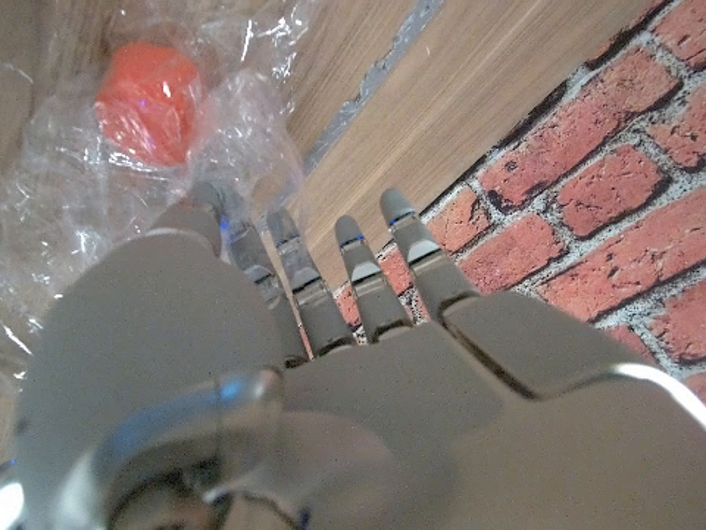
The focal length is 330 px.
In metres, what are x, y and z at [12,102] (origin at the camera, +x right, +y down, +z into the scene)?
(-0.131, -0.058, 0.109)

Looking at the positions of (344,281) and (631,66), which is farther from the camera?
(344,281)

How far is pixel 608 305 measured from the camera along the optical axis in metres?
0.388

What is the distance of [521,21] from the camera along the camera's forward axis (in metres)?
0.267

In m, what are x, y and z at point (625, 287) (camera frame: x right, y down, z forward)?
(0.272, 0.022, 0.381)

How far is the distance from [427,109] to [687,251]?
28.0 centimetres

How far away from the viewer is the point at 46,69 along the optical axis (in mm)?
109

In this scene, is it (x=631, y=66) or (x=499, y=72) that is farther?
(x=631, y=66)

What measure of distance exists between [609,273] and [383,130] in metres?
0.287

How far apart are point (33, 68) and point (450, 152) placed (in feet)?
1.151

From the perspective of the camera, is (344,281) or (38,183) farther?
(344,281)

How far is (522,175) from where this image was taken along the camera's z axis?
424 mm

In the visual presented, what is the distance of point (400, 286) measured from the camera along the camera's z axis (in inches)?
19.47

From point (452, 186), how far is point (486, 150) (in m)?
0.053

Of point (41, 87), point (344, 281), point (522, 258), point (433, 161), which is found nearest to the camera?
point (41, 87)

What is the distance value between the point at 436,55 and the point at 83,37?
208mm

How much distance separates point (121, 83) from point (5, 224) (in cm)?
9.7

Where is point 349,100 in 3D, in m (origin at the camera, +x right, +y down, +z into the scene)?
(-0.004, -0.099, 0.221)

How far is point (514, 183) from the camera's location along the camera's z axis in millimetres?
427

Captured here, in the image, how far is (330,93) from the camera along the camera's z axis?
207mm

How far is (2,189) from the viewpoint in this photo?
12.6cm

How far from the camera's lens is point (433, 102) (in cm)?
28.1

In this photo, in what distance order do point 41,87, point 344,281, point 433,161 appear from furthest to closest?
point 344,281, point 433,161, point 41,87
